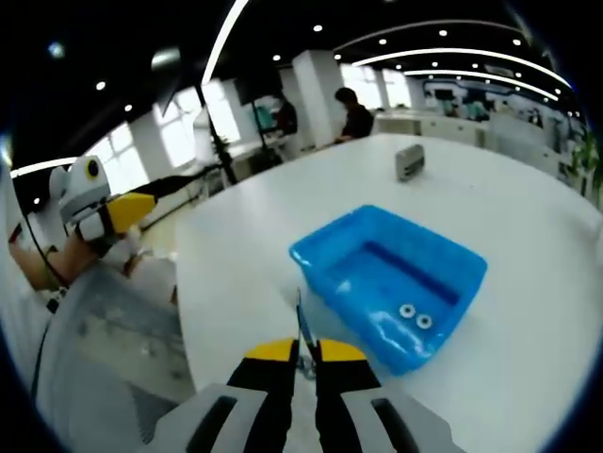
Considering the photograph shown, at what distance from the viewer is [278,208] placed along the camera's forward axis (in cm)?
43.3

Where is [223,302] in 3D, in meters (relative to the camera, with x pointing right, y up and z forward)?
(-0.107, -0.081, 0.241)

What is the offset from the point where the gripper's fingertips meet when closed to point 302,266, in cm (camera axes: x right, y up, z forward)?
(-0.5, 3.8, 6.5)

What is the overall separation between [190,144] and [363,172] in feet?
13.075

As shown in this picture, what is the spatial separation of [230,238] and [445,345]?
383 mm

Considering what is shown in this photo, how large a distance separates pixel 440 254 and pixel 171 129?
4.386 meters

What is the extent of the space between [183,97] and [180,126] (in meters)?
0.647

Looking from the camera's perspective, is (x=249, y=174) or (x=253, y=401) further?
(x=249, y=174)

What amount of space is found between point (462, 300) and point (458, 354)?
6.0 cm

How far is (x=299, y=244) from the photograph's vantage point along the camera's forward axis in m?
0.212

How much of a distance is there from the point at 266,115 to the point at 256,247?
5.360ft

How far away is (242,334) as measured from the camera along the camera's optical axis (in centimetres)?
19.5

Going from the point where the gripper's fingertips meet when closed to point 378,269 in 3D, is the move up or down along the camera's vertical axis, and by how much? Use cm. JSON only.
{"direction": "up", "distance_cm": 2.9}

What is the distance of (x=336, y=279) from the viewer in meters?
0.225

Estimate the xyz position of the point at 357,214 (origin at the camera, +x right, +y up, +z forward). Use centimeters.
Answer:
(6.6, 3.3, 24.1)

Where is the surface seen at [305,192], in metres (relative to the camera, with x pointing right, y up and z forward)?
(0.003, 0.116, 0.469)

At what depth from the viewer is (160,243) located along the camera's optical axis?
2438mm

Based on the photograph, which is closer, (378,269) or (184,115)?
(378,269)

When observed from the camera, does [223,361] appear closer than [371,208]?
Yes

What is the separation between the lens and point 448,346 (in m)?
0.125

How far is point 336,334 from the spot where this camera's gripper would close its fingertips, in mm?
61

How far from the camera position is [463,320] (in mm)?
138

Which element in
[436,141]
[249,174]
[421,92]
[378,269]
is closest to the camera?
[378,269]

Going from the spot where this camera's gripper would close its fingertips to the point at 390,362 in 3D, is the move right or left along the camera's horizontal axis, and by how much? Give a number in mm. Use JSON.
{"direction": "right", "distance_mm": 63}

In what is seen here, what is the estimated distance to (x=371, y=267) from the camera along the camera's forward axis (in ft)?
0.741

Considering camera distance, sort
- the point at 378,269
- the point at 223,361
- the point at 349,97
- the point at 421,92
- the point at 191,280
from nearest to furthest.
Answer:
the point at 223,361 → the point at 378,269 → the point at 191,280 → the point at 349,97 → the point at 421,92

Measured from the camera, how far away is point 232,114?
10.845 ft
